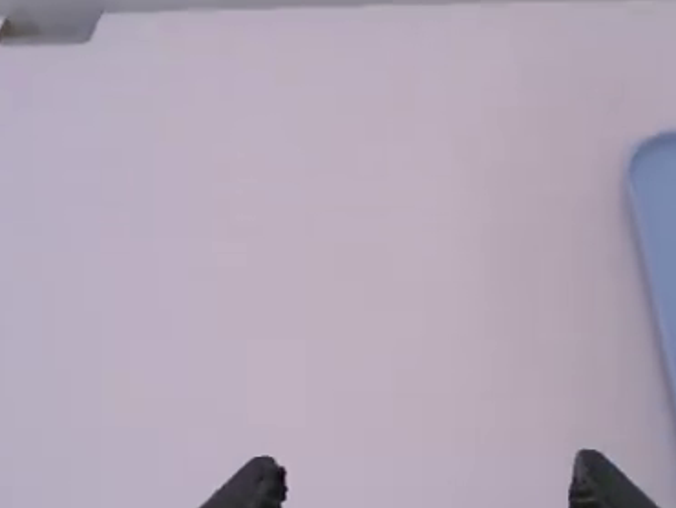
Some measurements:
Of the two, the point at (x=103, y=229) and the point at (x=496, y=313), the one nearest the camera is the point at (x=496, y=313).
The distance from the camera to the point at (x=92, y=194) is 40.6 centimetres.
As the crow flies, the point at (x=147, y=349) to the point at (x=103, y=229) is 8.1 centimetres.
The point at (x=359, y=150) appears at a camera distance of 40.5 centimetres.
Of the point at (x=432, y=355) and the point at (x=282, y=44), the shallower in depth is the point at (x=432, y=355).
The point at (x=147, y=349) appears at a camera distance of 34.5 centimetres.
